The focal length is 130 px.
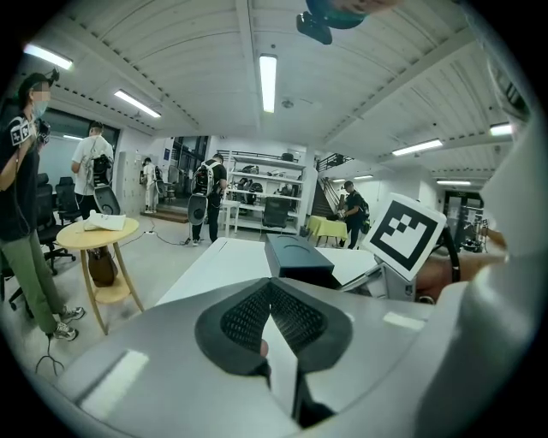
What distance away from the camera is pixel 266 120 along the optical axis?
286.4 cm

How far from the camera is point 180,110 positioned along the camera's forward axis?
2.26 m

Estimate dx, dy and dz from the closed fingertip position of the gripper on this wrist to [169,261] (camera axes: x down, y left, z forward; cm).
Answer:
(58.8, 142.8, 140.4)

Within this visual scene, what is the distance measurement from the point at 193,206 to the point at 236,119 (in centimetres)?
266.8

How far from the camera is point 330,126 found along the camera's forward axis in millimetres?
2627

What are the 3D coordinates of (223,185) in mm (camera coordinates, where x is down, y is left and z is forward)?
(-498, 734, 1963)

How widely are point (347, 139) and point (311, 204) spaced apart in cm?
311.3

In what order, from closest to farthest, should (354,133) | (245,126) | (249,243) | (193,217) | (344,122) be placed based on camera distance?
(249,243)
(193,217)
(344,122)
(354,133)
(245,126)

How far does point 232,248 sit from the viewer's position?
49.7 cm

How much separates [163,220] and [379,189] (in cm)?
769.0

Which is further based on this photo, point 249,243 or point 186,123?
point 186,123

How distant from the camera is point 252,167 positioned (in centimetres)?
311.0

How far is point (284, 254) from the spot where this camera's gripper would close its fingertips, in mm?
246

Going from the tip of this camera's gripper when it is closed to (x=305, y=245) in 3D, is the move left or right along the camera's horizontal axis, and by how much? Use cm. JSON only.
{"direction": "right", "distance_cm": 11.4}

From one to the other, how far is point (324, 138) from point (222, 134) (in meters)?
3.00

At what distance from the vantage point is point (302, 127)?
9.679 feet

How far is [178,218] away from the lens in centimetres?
311.9

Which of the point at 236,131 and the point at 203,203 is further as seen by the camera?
the point at 236,131

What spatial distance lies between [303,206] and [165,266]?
3294mm

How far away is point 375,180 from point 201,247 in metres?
6.50

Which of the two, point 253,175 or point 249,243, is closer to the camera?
point 249,243

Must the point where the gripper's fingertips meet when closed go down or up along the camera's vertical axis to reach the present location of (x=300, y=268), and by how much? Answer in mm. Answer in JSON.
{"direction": "down", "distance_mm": 71}

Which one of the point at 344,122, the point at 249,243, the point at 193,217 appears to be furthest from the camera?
the point at 344,122

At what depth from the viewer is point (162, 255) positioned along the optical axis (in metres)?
1.58

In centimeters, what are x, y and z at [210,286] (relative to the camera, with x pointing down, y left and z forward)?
(17.1, 14.6, 27.7)

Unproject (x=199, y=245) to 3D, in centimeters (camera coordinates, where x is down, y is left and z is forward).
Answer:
(53.5, 126.3, 213.7)

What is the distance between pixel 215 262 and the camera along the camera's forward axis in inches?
14.99
